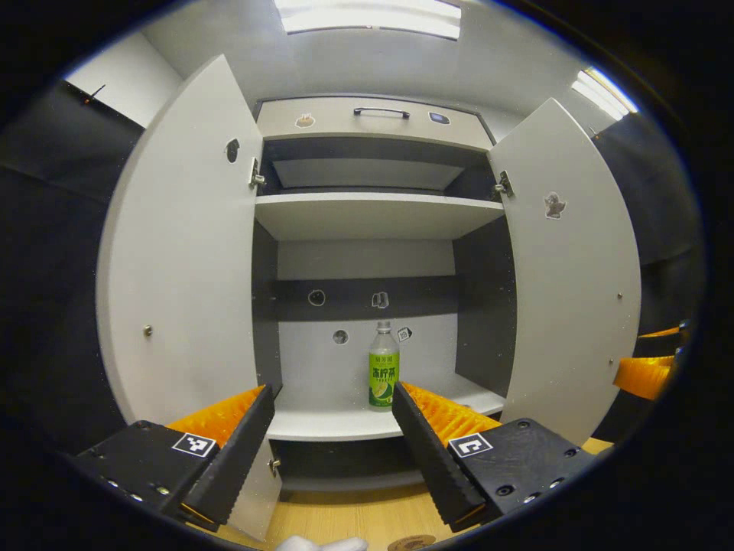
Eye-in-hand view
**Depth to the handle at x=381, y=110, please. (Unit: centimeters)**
Close to 39.9 centimeters.

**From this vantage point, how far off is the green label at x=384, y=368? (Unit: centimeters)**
Roughly 43.5 centimeters from the viewpoint.

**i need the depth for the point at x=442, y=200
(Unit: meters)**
It's 0.403 meters away.

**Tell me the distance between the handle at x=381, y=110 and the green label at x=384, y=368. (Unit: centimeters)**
Approximately 58.8 centimeters.

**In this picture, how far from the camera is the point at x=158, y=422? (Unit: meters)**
Roughly 0.090 meters from the viewpoint.

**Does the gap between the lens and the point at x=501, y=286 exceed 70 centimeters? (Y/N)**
N

